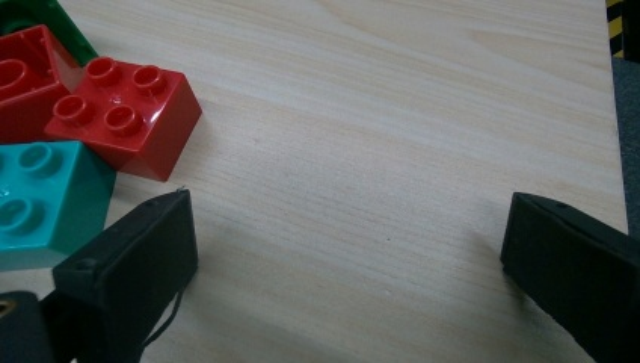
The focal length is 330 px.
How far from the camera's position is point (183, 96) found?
0.109 meters

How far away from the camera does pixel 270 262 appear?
0.322ft

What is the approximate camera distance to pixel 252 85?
13.0 cm

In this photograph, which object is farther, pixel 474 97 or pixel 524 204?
pixel 474 97

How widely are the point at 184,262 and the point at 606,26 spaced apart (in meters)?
0.196

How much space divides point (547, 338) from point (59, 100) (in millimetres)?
159

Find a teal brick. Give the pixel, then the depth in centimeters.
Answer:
[47,198], 8.6 centimeters

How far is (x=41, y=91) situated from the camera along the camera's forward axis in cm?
9.7

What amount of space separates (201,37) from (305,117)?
6.4 cm

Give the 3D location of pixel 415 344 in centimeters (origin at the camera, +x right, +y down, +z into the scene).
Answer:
(2.6, 4.4, 8.8)

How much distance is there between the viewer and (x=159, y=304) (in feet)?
0.224

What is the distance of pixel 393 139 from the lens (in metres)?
0.118

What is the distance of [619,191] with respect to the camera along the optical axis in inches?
4.30

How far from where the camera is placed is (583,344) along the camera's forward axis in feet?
0.211

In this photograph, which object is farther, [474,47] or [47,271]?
[474,47]

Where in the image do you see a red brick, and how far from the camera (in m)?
[126,114], 0.097 m

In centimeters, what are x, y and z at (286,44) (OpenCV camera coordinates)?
(-1.4, -5.9, 14.1)

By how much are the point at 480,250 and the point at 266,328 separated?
6.8 centimetres

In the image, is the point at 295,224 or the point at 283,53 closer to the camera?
the point at 295,224
